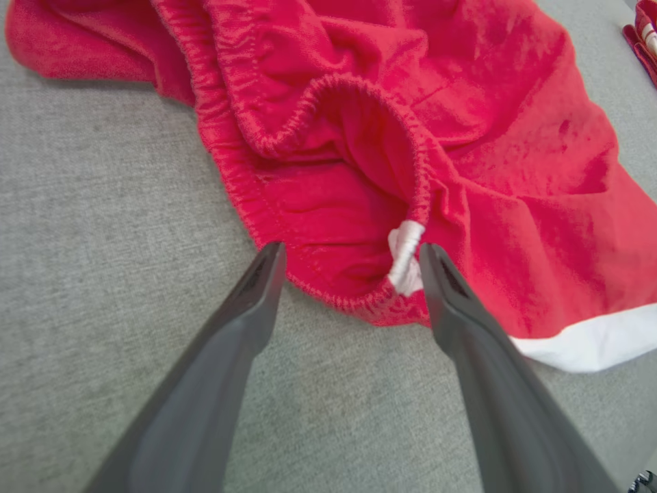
> Could you estimate how far the point at 83,149 is from the camera, in centimetres? Answer in a sentence.
The point at 83,149 sits 11.2 centimetres from the camera.
> Distance from the point at 594,362 to the point at 83,149, in centimetres? Answer in a sentence.
A straight line from the point at 83,149 to the point at 594,362 would be 22.9 centimetres long.
> Is the point at 594,362 out past 9 centimetres from the camera? Answer yes or no.
Yes
> When you look at this picture and think about how far things are from the camera, which would you say is nearer, the point at 224,293 or the point at 521,289? Answer in a sentence.
The nearer to the camera, of the point at 224,293 and the point at 521,289, is the point at 224,293.
